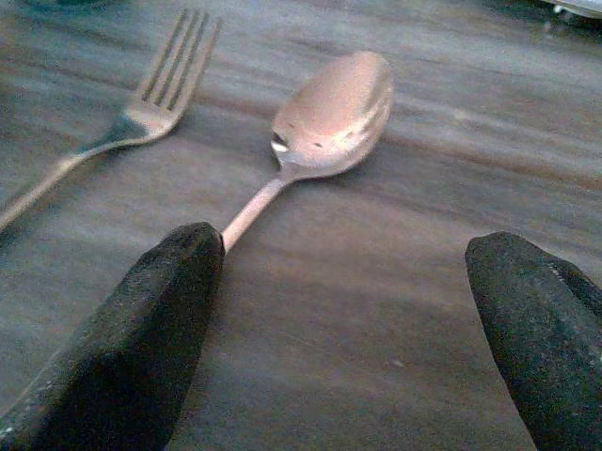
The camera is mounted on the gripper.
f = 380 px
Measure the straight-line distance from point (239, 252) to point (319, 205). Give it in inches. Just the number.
1.4
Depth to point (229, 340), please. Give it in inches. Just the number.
3.9
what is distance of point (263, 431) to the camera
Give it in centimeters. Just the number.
8.6
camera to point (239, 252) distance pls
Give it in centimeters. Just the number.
11.7
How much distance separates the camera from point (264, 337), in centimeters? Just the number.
10.1
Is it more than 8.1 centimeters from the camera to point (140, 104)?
yes
